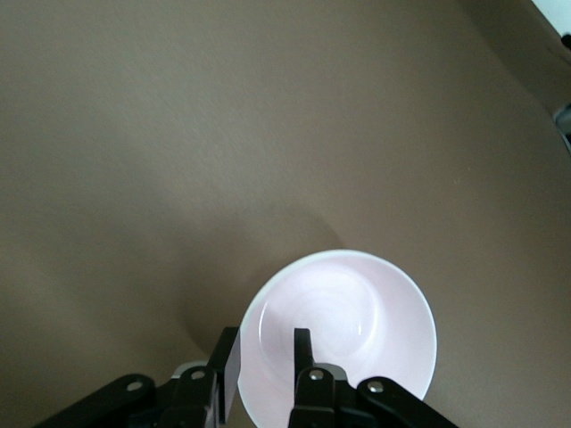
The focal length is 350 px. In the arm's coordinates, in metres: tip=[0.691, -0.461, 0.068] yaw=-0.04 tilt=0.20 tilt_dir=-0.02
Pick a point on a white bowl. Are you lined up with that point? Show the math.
White bowl: pixel (368, 316)
Going straight down, the gripper lands at: (255, 312)
Error right in the image ≈ 0.073 m
Error up in the image ≈ -0.008 m
Image right, in the arm's axes = (cos(yaw), sin(yaw)) = (cos(-0.04), sin(-0.04)) = (0.999, -0.040)
Image up, in the arm's axes = (-sin(yaw), cos(yaw)) = (0.040, 0.999)
Move = error right × image right + error up × image up = 0.073 × (0.999, -0.040) + (-0.008) × (0.040, 0.999) = (0.073, -0.011) m
Target = tip + move = (0.691, -0.461) + (0.073, -0.011) = (0.764, -0.472) m
Distance to move = √(0.073² + (-0.011)²) = 0.074 m
Lined up (within 0.02 m)? 0.074 ≥ 0.02, so no
